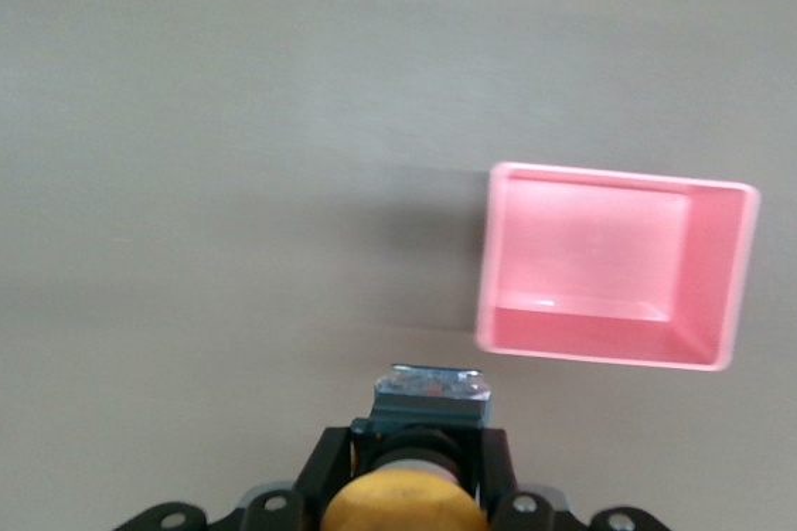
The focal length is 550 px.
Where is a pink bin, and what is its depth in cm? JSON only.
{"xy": [612, 266], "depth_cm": 38.1}
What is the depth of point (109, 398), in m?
0.399
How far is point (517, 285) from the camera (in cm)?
38.4
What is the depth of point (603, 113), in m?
0.364
